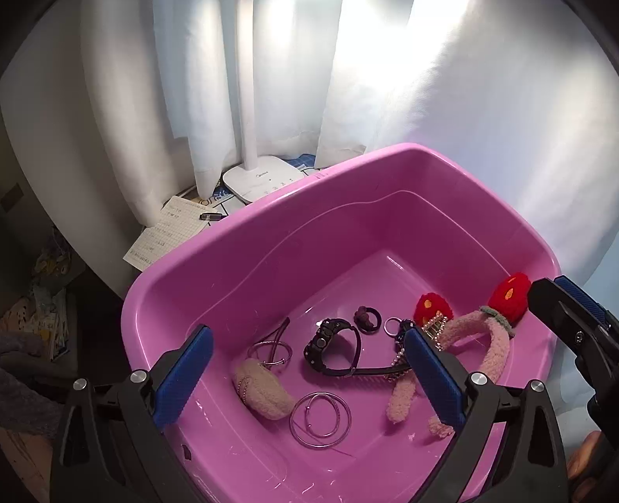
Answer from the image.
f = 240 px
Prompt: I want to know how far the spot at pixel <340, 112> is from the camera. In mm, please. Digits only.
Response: 382

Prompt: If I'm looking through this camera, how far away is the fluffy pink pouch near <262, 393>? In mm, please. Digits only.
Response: 198

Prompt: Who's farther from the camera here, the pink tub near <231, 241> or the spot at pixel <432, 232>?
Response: spot at pixel <432, 232>

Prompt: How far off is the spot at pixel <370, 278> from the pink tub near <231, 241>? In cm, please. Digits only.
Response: 24.4

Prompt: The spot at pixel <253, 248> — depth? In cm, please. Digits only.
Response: 18.5

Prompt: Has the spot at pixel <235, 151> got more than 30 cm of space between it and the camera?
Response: Yep.

